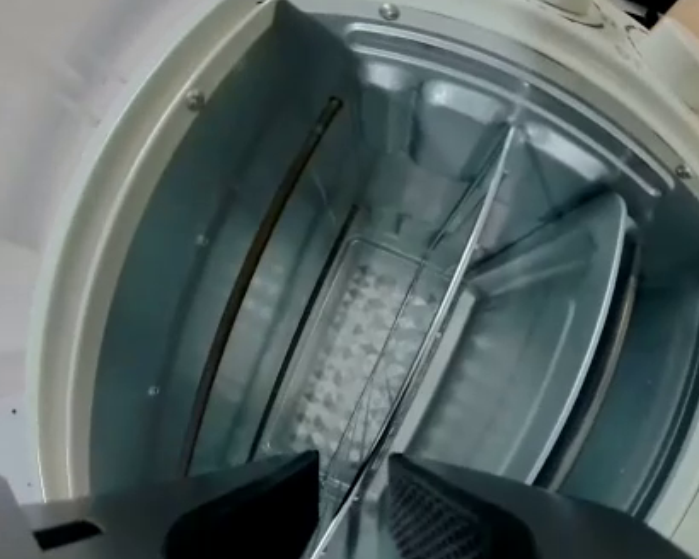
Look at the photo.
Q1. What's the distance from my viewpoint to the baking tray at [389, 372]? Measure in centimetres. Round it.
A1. 27

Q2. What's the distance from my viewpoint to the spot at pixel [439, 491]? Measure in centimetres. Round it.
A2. 6

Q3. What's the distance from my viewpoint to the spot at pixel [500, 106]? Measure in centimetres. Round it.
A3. 8

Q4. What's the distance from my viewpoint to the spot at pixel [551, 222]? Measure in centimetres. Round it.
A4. 13

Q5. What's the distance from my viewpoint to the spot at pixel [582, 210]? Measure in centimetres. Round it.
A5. 10

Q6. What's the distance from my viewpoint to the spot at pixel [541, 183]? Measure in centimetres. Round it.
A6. 11

